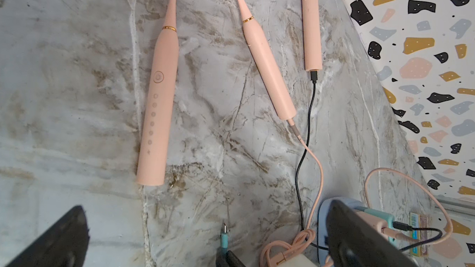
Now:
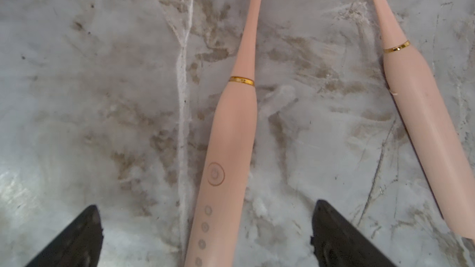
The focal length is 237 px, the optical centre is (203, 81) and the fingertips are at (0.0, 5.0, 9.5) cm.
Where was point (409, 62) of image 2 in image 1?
[253, 26]
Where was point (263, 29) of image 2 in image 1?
[178, 4]
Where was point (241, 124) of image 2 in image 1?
[170, 51]
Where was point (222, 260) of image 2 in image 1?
[164, 124]
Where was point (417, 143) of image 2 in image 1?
[261, 72]
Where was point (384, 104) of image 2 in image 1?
[245, 52]
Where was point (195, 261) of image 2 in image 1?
[149, 132]
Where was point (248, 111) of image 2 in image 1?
[174, 45]
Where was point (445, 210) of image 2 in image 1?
[276, 108]
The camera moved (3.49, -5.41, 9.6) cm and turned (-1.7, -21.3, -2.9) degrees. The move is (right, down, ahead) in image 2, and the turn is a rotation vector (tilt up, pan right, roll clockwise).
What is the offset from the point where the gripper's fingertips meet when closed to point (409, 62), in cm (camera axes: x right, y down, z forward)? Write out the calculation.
In image 1: (253, 26)
Lens distortion: small, but non-square pixels can throw off triangulation
Estimated depth ~ 15.5 cm
Right of the camera = (x - centre x) * depth / focal length = (409 - 203) * 15.5 / 237 = 13.5 cm
Down from the camera = (y - centre y) * depth / focal length = (62 - 81) * 15.5 / 237 = -1.2 cm
From the fingertips = (right, down, depth) - fingertips = (13.5, -1.2, 15.5) - (0.0, 5.0, 9.5) = (13.5, -6.2, 6.0) cm
Between the fingers? no
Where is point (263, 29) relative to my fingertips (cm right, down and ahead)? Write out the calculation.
In image 1: (178, 4)
Lens distortion: small, but non-square pixels can throw off triangulation
Estimated depth ~ 15.2 cm
Right of the camera ~ 3.8 cm
Down from the camera ~ -3.1 cm
From the fingertips = (right, down, depth) - fingertips = (3.8, -3.1, 15.2) - (0.0, 5.0, 9.5) = (3.8, -8.1, 5.7) cm
Between the fingers? no
